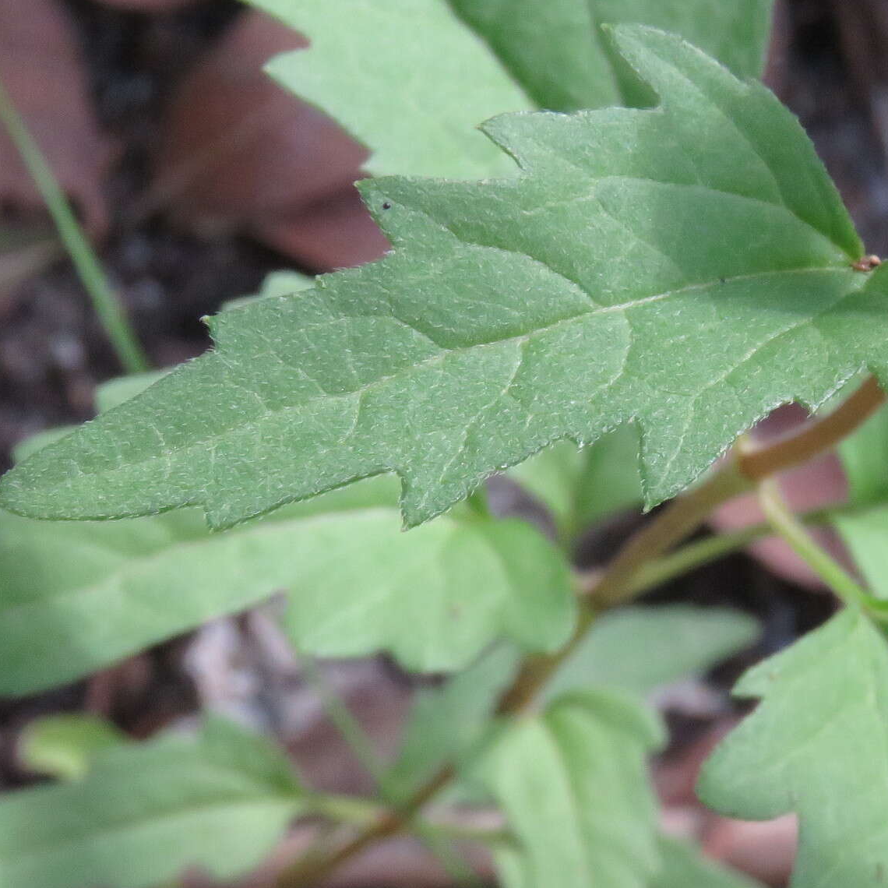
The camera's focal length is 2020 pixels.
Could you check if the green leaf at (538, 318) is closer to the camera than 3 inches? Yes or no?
No

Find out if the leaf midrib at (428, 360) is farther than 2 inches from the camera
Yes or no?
Yes

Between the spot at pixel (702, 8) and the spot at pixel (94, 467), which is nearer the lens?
When the spot at pixel (94, 467) and the spot at pixel (702, 8) are compared by distance to the camera, the closer is the spot at pixel (94, 467).

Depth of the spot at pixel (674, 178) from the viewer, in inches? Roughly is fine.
The spot at pixel (674, 178) has a depth from the camera of 4 inches.

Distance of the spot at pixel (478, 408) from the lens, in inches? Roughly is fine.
From the viewpoint of this photo, the spot at pixel (478, 408) is 4 inches away.

